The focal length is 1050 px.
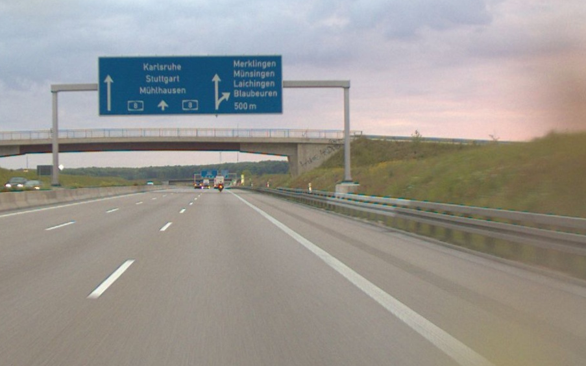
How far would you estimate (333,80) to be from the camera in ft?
243

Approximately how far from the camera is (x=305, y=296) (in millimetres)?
14075

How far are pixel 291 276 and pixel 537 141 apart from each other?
27356 millimetres

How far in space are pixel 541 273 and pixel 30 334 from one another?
10306 mm

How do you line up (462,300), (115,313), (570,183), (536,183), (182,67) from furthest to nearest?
(182,67) → (536,183) → (570,183) → (462,300) → (115,313)

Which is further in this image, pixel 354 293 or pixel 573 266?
pixel 573 266

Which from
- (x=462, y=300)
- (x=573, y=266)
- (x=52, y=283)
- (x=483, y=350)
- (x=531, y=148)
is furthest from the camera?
(x=531, y=148)

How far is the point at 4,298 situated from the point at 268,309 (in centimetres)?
356

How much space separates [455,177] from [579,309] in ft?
106

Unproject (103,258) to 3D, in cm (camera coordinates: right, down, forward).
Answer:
(-366, 138, 2008)

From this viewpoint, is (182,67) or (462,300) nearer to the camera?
(462,300)

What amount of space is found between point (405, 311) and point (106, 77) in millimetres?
62260

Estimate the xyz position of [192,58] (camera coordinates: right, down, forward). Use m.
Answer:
(-7.05, -8.32, 73.05)

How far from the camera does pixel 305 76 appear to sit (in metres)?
73.5

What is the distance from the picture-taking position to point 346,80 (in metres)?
74.0

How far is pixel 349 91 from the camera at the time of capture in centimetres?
7414

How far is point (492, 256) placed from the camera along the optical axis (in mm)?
21578

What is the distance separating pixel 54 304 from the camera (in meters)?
12.9

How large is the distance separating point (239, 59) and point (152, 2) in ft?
23.2

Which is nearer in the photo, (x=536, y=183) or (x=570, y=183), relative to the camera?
(x=570, y=183)

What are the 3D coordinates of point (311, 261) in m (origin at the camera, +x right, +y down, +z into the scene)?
(0.34, 1.42, 19.94)

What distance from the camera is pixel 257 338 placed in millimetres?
10337

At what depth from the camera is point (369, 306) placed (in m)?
13.0
